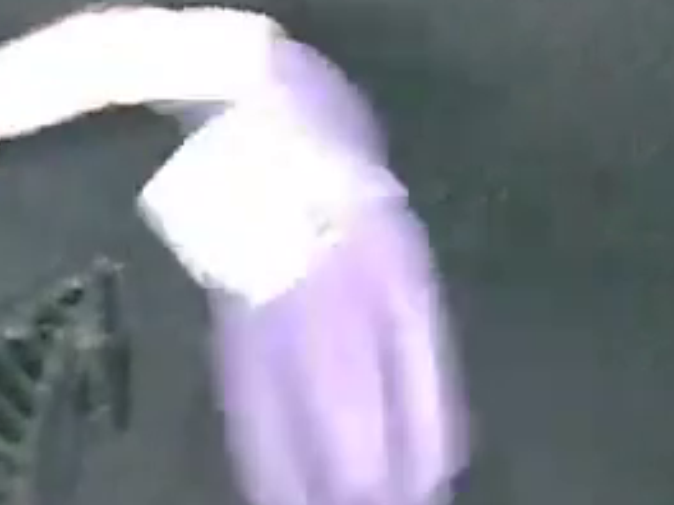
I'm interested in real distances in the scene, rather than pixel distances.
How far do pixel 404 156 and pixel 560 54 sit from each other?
35 mm

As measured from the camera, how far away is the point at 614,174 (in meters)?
0.225

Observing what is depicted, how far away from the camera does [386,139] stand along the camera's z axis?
217 millimetres

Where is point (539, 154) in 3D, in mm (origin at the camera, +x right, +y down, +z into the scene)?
(38, -19, 222)

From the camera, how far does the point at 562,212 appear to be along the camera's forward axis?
0.224 metres

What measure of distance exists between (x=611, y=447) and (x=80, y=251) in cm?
10.7

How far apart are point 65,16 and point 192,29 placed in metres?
0.024

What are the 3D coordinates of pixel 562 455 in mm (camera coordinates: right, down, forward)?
(42, 38, 230)

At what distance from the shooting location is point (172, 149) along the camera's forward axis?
0.684 feet

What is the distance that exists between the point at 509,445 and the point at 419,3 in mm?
85

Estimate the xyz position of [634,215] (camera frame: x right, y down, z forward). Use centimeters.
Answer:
(5.6, -0.7, 22.6)

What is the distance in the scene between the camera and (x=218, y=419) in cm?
21.7

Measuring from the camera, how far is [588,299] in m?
0.226

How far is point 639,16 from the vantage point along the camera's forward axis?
222 millimetres

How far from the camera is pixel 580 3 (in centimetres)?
21.9

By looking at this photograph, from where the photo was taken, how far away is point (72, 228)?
20.6 centimetres
